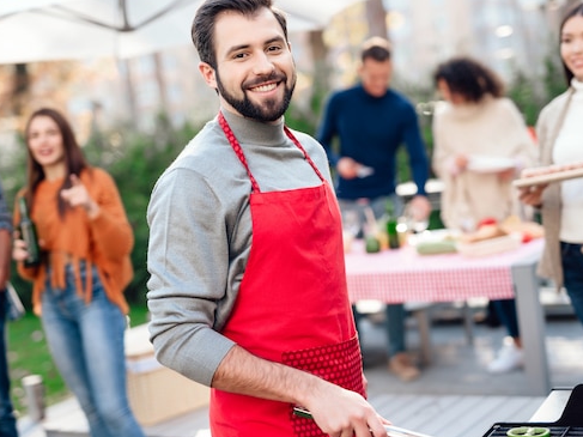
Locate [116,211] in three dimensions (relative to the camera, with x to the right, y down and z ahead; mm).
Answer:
(-757, -31, 4083)

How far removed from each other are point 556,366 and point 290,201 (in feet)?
12.6

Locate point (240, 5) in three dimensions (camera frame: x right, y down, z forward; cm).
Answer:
(-11, -45, 198)

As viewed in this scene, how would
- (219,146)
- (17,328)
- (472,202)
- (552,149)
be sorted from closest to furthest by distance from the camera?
(219,146)
(552,149)
(472,202)
(17,328)

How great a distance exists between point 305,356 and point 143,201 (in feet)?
27.6

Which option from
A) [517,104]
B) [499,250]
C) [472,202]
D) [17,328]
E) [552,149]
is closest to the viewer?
[552,149]

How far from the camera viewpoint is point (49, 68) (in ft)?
58.5

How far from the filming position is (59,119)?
4065mm

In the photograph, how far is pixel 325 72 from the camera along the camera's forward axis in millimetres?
10837

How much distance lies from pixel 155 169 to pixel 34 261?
6.88 meters

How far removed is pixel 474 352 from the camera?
587 cm

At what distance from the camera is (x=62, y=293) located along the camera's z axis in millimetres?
3964

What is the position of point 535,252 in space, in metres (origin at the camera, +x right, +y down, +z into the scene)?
(1.23, 0.17, 4.73)

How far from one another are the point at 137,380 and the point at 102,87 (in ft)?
158

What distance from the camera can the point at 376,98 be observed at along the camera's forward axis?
5790mm

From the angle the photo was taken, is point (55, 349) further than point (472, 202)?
No

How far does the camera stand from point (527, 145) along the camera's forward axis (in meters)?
5.52

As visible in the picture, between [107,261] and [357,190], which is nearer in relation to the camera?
[107,261]

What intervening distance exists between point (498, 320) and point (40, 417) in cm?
308

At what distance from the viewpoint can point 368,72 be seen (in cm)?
566

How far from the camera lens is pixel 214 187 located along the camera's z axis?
1.94m

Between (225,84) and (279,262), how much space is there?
15.8 inches

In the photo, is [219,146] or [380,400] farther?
[380,400]
